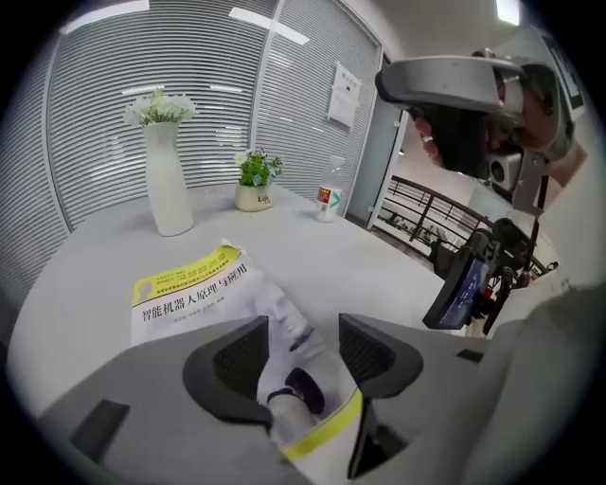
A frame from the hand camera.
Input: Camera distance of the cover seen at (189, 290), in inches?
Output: 6.1
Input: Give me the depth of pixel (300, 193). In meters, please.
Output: 1.117
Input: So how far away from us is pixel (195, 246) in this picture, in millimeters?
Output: 246
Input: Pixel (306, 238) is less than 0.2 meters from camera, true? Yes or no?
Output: No.
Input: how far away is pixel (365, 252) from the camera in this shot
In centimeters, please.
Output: 31.8
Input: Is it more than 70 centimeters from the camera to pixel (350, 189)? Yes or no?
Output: Yes.
